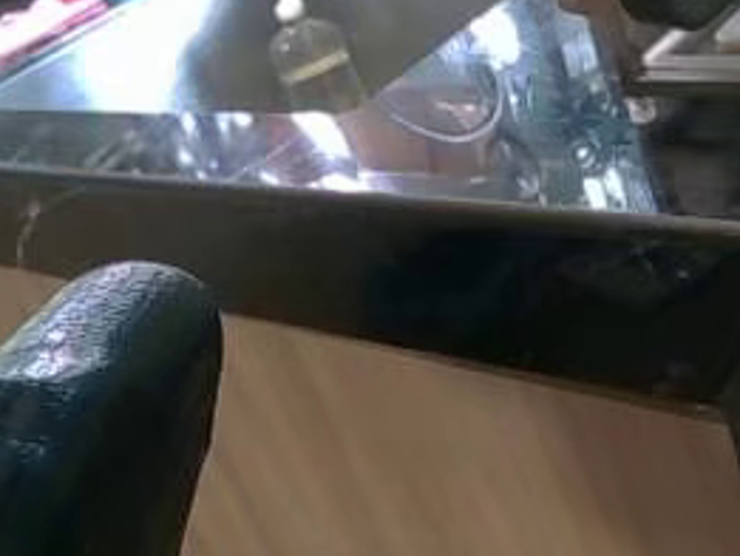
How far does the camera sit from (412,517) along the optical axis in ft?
2.382

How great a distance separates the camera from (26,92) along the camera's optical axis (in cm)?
106.9

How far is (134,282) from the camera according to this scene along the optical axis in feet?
0.312

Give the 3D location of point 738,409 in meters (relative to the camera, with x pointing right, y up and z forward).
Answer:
(0.150, -0.054, 0.460)

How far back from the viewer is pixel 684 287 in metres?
0.452

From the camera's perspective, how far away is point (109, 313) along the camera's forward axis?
0.088 m

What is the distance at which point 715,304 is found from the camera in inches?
17.42

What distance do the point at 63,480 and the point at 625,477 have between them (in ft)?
1.633

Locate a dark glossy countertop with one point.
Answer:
[327, 140]

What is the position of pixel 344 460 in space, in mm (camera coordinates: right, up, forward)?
(-14, -115, 748)

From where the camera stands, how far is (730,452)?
477 mm

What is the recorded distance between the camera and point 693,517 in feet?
1.706
